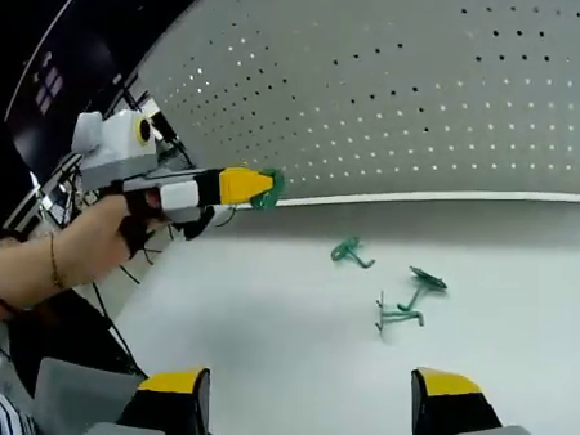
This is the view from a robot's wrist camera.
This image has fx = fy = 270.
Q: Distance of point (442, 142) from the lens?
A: 0.275m
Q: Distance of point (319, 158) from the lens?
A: 0.391m
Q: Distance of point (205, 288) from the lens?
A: 0.428m
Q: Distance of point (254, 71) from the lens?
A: 0.330m
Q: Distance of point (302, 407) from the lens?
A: 0.207m
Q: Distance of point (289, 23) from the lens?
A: 0.260m
